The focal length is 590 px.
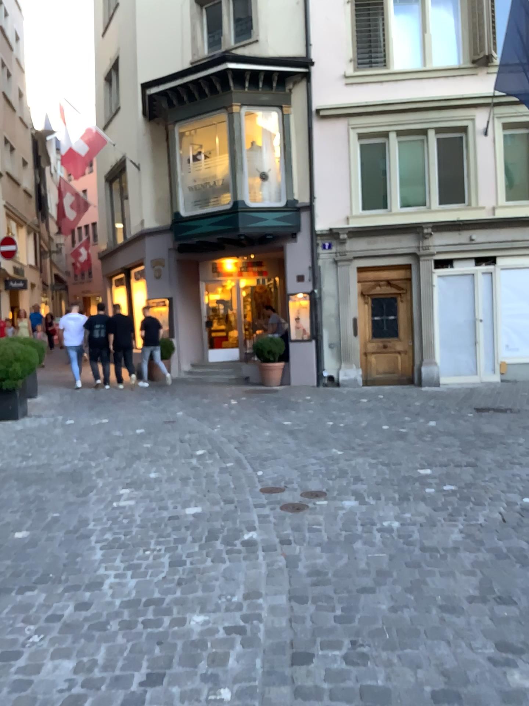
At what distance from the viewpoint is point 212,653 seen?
2256 mm

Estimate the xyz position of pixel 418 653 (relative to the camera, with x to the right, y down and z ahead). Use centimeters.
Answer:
(57, 114, 219)

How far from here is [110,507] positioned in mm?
4121

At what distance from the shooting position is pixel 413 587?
2.73m

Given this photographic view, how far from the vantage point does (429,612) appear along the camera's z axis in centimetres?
249

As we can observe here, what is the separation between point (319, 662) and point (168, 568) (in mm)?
1131

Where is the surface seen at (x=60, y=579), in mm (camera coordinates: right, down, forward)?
(-1013, 1168, 2967)

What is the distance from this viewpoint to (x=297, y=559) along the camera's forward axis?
3.12 m

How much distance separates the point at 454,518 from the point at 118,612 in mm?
2100

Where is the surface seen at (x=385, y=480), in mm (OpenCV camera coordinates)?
(947, 1040, 4590)

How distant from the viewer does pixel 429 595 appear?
264cm

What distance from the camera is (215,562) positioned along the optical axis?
10.2 feet

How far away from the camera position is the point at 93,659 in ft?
7.32

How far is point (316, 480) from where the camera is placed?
467 cm
